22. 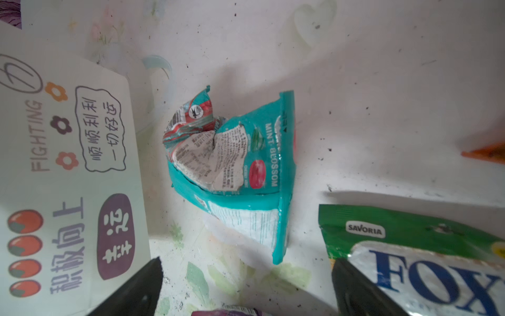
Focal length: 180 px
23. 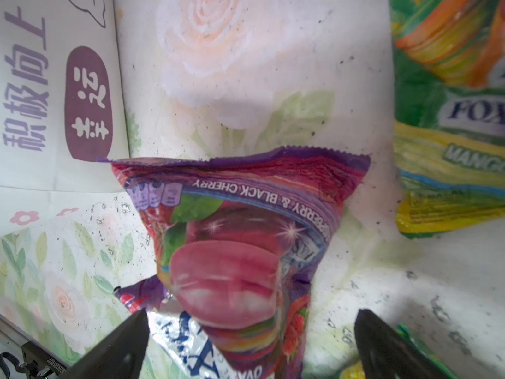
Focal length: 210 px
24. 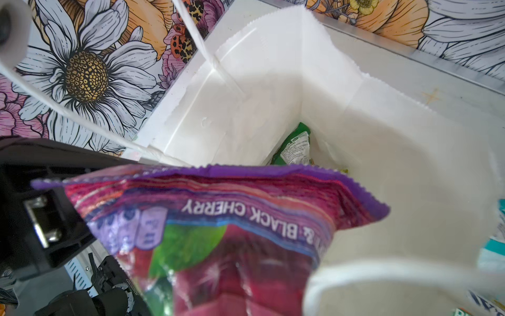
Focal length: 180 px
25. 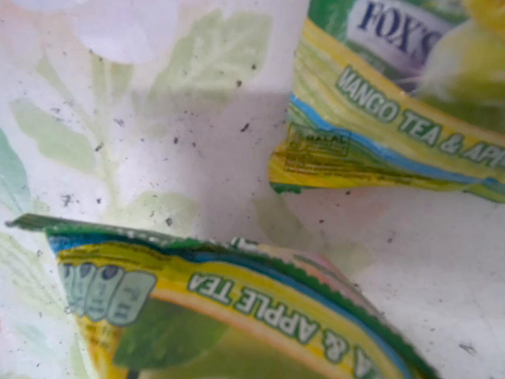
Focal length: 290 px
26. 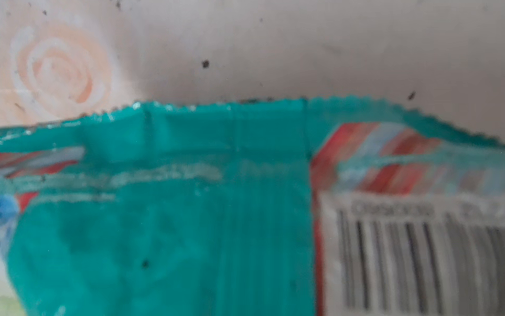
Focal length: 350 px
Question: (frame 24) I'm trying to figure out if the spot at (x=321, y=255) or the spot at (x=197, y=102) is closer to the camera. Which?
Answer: The nearer one is the spot at (x=321, y=255).

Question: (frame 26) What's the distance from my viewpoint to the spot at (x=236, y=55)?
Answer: The depth is 10.8 cm.

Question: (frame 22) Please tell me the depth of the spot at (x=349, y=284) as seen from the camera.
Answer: 7.5 cm, roughly.

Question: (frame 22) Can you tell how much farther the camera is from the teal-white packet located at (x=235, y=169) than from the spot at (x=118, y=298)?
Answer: Around 5.6 cm deeper.

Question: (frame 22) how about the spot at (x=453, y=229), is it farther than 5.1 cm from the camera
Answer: Yes.

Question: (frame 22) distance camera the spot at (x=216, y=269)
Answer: I'd estimate 20.9 cm.

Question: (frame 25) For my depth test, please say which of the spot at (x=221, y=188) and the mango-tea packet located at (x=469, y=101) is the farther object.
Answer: The spot at (x=221, y=188), by depth.

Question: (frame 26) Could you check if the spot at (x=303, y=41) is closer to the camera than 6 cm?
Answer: No.

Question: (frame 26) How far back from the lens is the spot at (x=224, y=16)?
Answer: Close to 10.6 cm.

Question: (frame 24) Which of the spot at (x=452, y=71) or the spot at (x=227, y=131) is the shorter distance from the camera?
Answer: The spot at (x=227, y=131) is closer to the camera.

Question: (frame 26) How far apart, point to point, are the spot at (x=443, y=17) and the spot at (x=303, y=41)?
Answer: Estimated: 3.6 cm.

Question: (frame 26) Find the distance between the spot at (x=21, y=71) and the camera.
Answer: Somewhere near 11.1 cm.

